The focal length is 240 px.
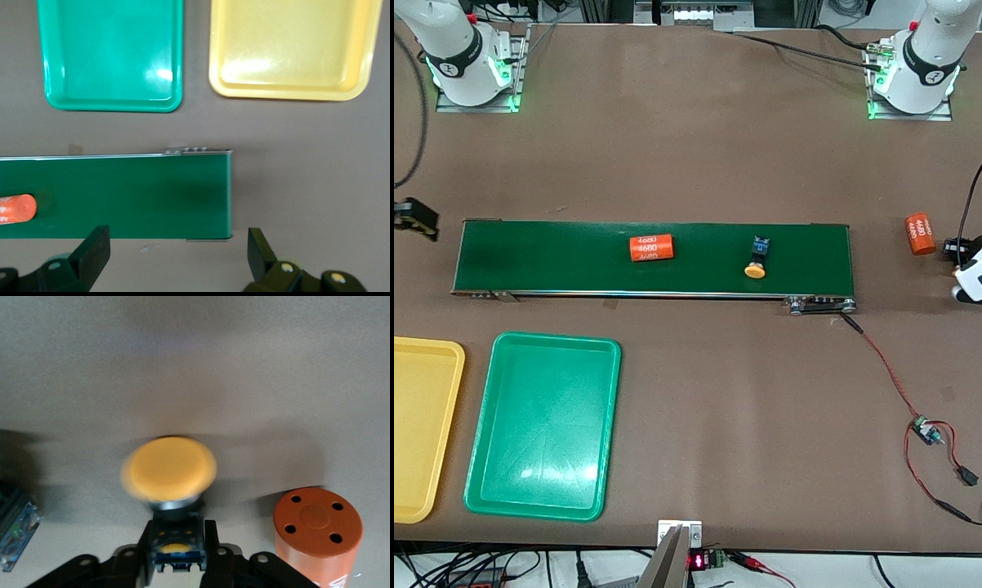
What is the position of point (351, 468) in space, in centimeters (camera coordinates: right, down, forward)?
(9.0, 1.4, 13.7)

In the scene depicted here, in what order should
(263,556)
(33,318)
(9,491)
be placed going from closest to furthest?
(33,318)
(263,556)
(9,491)

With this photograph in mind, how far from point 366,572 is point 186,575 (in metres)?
0.169

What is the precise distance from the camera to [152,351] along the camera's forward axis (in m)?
0.094

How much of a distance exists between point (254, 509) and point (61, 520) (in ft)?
0.434

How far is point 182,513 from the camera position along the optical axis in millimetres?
117

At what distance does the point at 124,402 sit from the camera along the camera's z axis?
10.8cm

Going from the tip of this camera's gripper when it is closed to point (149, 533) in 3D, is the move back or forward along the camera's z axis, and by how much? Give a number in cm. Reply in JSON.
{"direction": "back", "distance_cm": 3.0}

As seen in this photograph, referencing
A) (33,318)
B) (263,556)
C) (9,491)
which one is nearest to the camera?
(33,318)

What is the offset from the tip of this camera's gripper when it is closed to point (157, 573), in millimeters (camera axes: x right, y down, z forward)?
(-25, 54, 47)

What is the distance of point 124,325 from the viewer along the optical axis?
0.290ft

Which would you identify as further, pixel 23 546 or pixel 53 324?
pixel 23 546

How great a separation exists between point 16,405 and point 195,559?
0.115 metres

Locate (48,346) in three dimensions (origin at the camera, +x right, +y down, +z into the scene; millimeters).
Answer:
(-58, -39, 92)

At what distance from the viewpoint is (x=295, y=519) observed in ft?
0.432

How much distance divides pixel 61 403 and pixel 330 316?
0.118 meters

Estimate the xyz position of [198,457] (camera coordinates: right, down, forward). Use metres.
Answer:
(0.001, 0.006, 0.112)

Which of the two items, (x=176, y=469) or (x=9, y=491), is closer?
(x=176, y=469)

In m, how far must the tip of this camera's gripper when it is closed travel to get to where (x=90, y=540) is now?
0.071

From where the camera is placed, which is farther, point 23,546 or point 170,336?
point 23,546

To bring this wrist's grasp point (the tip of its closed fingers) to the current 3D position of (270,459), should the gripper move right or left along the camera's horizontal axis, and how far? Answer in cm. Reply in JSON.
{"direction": "right", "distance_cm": 5.1}

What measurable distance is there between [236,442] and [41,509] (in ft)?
0.438

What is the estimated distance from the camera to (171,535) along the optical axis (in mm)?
119

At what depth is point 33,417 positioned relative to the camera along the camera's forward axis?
111 mm

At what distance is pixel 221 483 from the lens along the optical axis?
0.142 metres

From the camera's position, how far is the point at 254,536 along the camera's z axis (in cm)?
17.8
